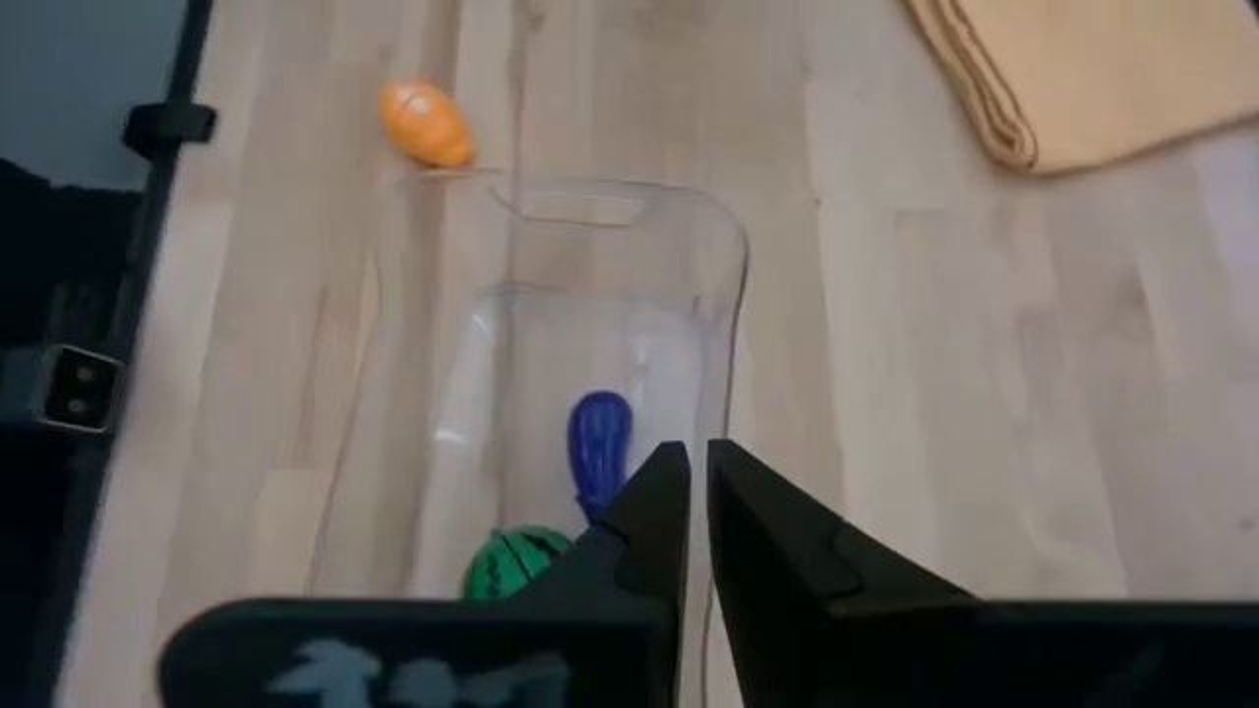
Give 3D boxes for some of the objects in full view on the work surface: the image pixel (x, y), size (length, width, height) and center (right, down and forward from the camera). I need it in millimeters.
1. orange toy: [423, 122], [54, 35, 29], [-113, -126, 357] mm

